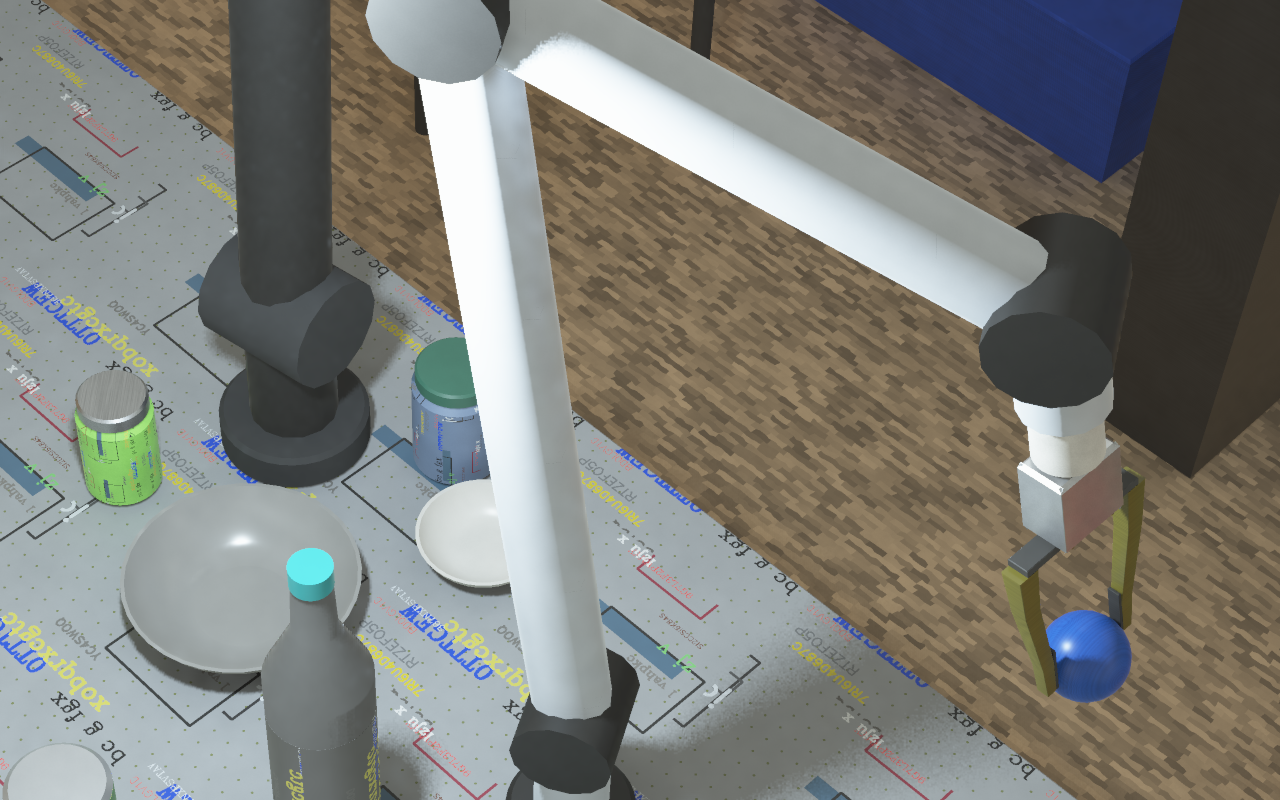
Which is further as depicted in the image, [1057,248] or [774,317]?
[774,317]

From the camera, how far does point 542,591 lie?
1.671 m

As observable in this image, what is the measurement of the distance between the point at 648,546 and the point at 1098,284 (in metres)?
0.764

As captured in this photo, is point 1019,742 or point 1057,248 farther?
point 1019,742

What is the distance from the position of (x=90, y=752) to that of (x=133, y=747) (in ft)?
0.446

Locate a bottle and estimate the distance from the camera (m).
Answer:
(320, 695), 1.737 m

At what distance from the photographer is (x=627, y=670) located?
5.948 ft

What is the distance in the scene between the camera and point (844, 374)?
3.464 metres

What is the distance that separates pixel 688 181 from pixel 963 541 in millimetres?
716

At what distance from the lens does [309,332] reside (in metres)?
1.987

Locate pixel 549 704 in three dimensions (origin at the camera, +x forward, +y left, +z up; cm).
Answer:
(176.1, 6.0, -20.3)

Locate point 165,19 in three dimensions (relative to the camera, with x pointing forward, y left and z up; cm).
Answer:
(387.3, 69.7, 55.9)

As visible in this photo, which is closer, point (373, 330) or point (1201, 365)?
point (373, 330)

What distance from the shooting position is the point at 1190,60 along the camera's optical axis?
2.983 m

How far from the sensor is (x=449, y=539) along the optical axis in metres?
2.083

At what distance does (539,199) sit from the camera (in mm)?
1465

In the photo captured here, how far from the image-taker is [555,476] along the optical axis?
1600 millimetres

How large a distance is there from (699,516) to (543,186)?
1.617 metres
